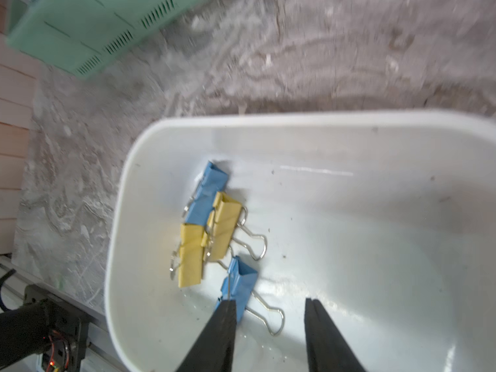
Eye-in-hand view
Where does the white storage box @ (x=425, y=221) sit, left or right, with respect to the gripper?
Right.
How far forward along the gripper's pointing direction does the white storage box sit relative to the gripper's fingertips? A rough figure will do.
About 0.05 m.
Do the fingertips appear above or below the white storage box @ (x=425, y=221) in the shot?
Below.
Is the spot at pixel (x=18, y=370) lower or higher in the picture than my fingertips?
Lower.
